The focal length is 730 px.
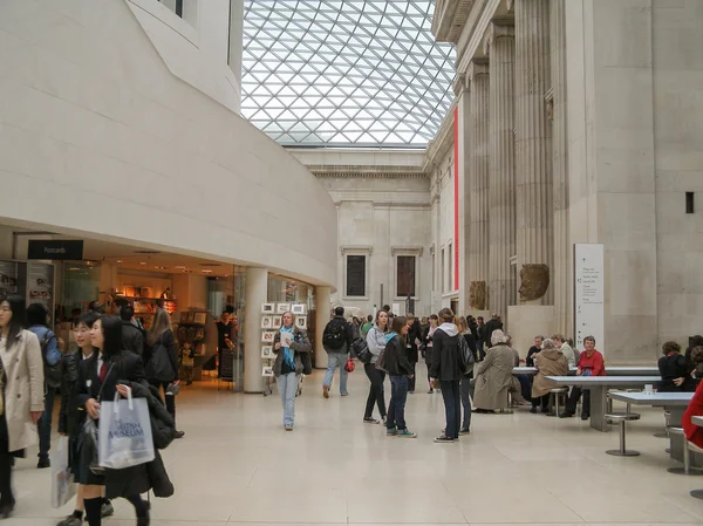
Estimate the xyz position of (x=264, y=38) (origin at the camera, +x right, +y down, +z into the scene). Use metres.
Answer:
(-7.51, -19.35, 62.47)

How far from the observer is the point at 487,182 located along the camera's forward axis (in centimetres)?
3378

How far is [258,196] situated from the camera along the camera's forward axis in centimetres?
1599

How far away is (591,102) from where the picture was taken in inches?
673

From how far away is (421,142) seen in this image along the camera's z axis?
2376 inches

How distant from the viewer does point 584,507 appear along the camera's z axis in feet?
21.7

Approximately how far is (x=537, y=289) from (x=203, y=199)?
43.3 ft

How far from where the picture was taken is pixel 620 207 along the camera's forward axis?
16781 millimetres

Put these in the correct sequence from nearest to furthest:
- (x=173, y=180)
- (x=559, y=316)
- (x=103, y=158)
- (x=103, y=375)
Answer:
(x=103, y=375)
(x=103, y=158)
(x=173, y=180)
(x=559, y=316)

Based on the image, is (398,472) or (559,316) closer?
(398,472)

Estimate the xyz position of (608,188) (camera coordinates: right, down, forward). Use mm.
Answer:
(5964, -1739, 16844)

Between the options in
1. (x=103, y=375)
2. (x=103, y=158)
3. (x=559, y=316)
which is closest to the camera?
(x=103, y=375)

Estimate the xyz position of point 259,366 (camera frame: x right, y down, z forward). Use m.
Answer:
(-2.07, 2.32, 16.33)

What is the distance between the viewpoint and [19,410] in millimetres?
5984

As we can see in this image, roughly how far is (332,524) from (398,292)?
163ft

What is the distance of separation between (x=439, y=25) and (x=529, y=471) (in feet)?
103

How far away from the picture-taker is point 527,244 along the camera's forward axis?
963 inches

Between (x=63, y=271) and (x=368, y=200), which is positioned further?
(x=368, y=200)

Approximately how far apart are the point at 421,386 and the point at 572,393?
6.78 m

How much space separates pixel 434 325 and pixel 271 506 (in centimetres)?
1057

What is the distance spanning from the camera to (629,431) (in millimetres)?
11570

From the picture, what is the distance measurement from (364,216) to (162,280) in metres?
35.2

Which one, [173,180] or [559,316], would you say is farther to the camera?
[559,316]
